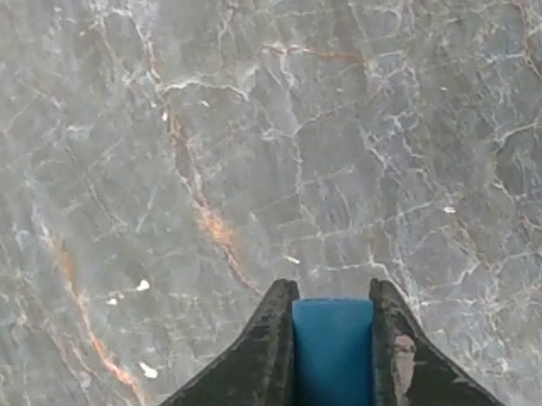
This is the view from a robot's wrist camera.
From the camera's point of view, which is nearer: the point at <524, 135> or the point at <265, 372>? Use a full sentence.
Between the point at <265, 372> and the point at <524, 135>, the nearer to the camera turns out to be the point at <265, 372>.
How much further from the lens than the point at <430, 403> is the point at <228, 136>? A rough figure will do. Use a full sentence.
Subtracting the depth of the point at <430, 403> from that of the point at <228, 136> gives 213 millimeters.
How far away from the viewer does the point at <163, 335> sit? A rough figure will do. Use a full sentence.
The distance between the lens and the point at <163, 335> is 354 millimeters.
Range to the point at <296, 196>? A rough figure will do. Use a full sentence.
The z-distance from the camera to the point at <296, 196> is 288 millimeters.
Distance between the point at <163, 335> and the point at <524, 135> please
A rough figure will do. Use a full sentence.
The real-world distance between the point at <163, 335> and the point at <524, 135> is approximately 198 millimeters.
